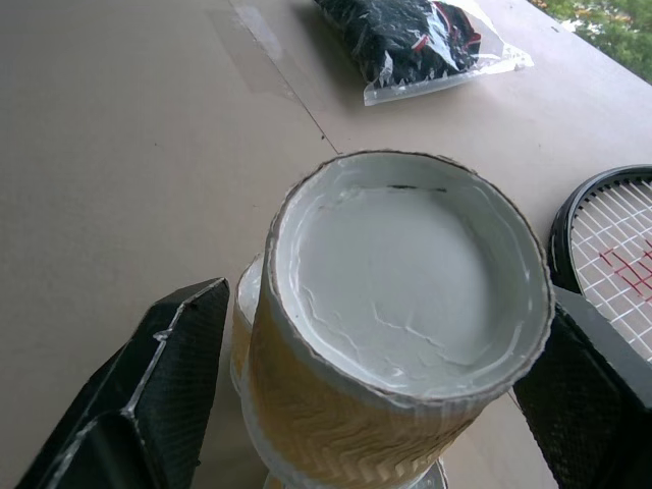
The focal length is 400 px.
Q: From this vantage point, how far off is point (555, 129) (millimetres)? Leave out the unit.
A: 377
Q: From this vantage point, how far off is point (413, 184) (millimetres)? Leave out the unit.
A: 75
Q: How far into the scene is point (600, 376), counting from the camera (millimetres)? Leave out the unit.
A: 61
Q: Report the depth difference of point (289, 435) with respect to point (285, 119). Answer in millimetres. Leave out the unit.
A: -263
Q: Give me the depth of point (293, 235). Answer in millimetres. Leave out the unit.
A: 67
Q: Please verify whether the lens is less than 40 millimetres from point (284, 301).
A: No.
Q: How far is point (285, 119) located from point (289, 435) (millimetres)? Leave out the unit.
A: 298
